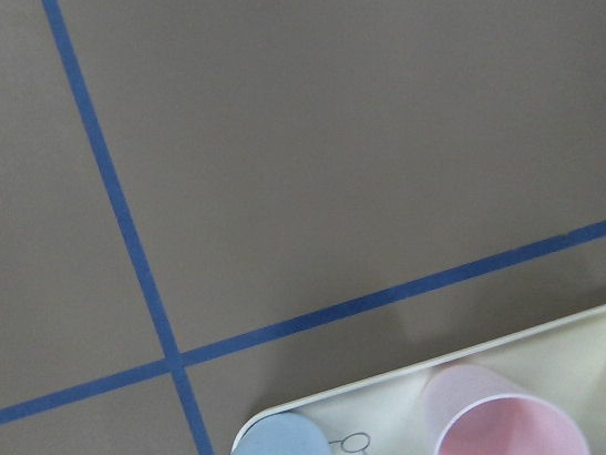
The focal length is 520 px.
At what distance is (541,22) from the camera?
0.325 meters

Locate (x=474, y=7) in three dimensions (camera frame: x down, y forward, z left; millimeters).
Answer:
(-140, 327, -109)

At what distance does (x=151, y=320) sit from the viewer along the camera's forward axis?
0.341 metres

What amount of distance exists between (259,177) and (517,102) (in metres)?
0.172

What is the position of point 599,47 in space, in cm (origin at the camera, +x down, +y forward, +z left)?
(-11.4, 32.4, -18.9)

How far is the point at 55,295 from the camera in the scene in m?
0.343

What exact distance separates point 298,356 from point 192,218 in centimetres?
11.5

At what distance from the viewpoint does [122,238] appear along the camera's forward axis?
1.117ft

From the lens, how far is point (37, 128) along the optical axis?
0.340 metres

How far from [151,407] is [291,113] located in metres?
0.215

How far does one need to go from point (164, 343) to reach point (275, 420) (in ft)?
0.290

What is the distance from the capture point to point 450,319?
0.333 metres

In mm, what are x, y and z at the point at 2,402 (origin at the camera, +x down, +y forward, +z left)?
(117, 347, 202)

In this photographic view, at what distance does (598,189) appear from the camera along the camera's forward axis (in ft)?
1.071

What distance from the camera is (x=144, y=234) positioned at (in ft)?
1.115

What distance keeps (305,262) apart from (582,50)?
222mm

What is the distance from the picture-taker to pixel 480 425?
0.328 metres

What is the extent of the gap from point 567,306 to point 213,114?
0.855 feet
